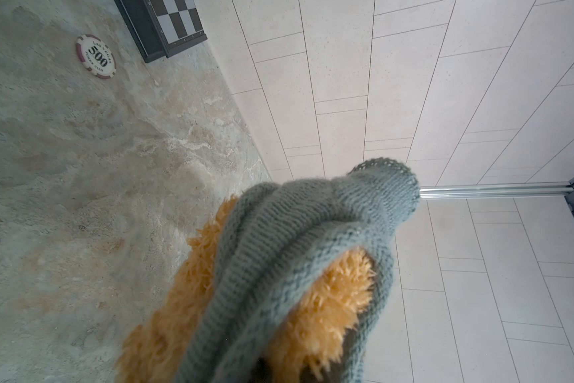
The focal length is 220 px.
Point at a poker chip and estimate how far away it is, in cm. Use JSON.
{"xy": [94, 53], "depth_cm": 24.4}
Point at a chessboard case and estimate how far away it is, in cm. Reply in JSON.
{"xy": [158, 10], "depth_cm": 28.9}
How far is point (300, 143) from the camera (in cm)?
70.4
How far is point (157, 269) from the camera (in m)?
0.32
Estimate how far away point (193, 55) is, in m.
0.41
